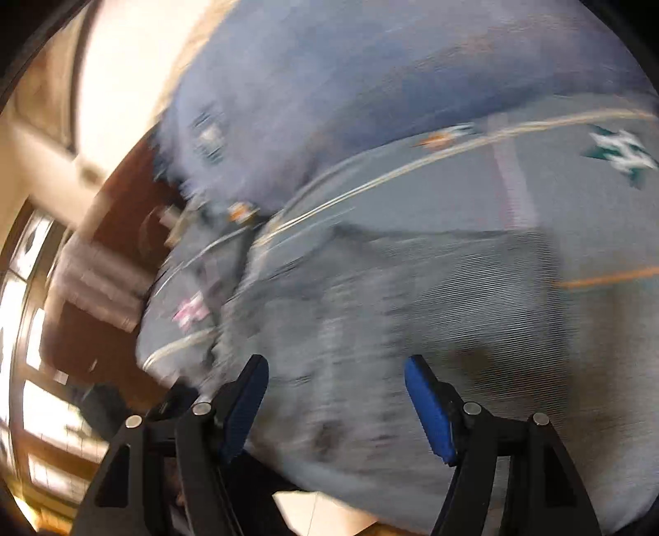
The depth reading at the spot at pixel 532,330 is 11.9 centimeters.
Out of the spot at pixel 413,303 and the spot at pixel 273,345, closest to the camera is the spot at pixel 413,303.
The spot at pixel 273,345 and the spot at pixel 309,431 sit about 11.3 centimeters from each other.
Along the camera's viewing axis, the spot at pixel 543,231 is 14.3 centimeters out.
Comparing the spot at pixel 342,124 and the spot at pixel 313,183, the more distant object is the spot at pixel 313,183.
